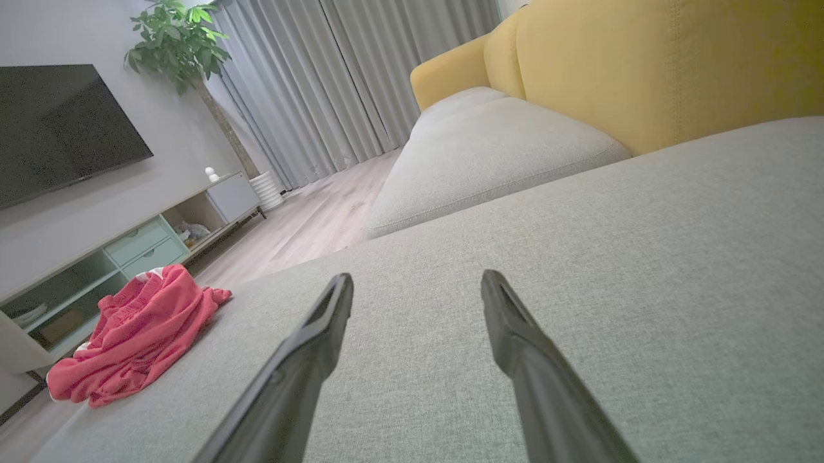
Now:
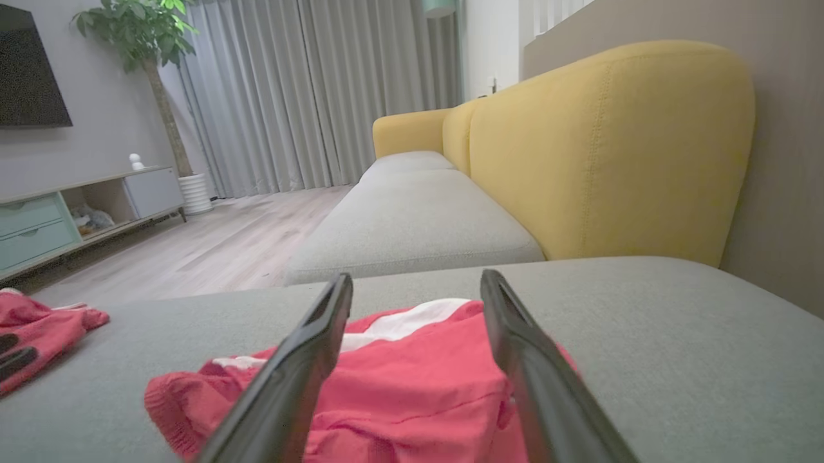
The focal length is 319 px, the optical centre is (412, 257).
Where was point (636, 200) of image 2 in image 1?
[740, 60]
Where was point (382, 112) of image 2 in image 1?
[417, 62]
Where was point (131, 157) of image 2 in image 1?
[206, 171]
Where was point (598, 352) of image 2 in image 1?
[725, 222]
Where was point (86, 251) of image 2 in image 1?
[194, 260]
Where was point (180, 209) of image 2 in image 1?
[258, 208]
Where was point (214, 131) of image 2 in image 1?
[267, 129]
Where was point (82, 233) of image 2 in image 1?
[188, 245]
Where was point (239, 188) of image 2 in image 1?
[301, 177]
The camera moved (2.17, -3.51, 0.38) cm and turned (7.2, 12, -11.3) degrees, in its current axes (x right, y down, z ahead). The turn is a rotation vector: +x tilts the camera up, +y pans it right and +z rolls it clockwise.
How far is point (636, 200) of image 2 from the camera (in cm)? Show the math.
Same point in image 1: (740, 60)
Lens distortion: too large to triangulate
Estimated depth: about 53.7 cm
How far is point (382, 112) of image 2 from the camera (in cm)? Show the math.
Same point in image 1: (417, 62)
Lens distortion: small
Without the rotation = (417, 62) rotated by (-7.2, -12, 11.3) degrees = (384, 110)
Disparity in x = 384 - 382 = 2 px, too small to triangulate
Estimated depth: about 351.5 cm
